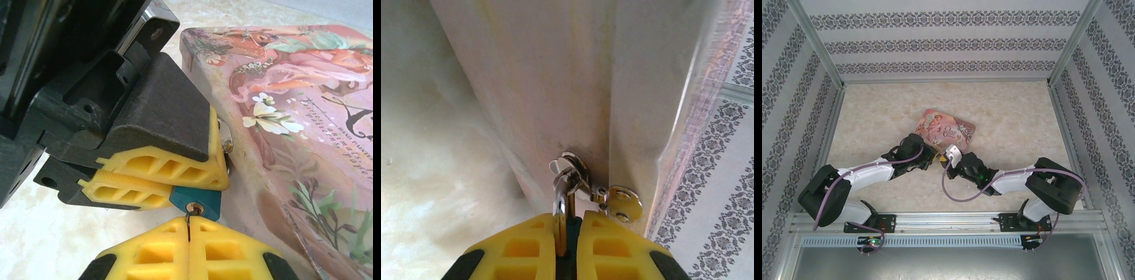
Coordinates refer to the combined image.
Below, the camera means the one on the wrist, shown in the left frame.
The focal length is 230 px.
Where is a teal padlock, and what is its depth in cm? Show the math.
Position in the image: (200, 199)
Edges: (169, 200), (219, 206)
Apparent size = √((219 − 169)² + (206 − 200)²) = 50 px
Real size ≈ 2.4 cm
Depth = focal length × real size / apparent size = 230 × 2.4 / 50 = 11.0 cm
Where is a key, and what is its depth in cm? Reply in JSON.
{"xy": [189, 221], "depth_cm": 8.4}
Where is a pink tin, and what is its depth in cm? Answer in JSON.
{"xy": [303, 116], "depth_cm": 13.6}
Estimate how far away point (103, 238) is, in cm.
17.9
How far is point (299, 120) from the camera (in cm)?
13.3
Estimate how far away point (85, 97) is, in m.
0.07
